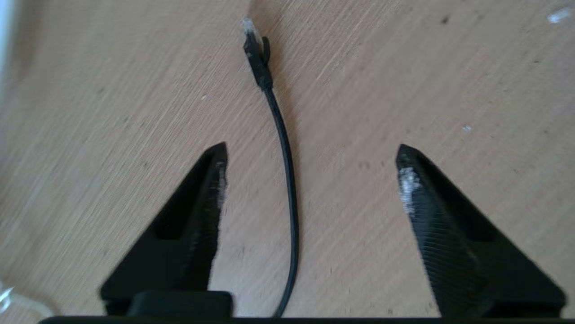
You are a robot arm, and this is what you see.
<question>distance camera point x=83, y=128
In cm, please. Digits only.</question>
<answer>20.2</answer>
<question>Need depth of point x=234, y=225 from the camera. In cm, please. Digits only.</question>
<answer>20.6</answer>
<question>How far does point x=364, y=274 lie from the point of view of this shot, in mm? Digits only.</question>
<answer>205</answer>
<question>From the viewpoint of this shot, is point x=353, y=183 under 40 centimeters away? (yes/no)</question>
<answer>yes</answer>
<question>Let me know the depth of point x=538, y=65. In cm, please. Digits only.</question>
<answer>17.0</answer>
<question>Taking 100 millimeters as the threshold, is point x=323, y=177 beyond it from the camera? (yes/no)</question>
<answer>yes</answer>
